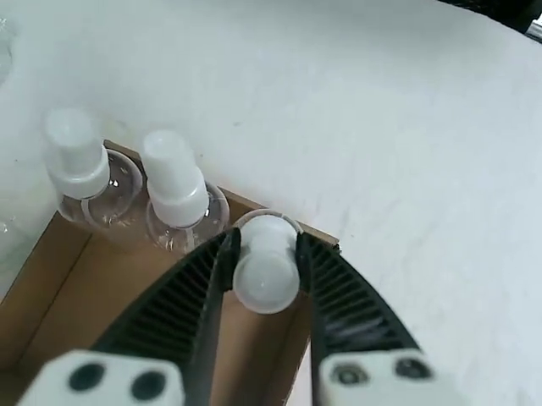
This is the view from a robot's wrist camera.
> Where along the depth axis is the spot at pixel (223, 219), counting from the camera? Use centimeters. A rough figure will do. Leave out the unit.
19
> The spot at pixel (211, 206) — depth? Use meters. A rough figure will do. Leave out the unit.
0.19
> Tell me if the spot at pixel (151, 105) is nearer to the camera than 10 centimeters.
Nope.
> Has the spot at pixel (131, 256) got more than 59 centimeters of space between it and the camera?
Nope.
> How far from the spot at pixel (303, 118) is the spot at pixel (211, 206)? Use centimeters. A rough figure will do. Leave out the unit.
15
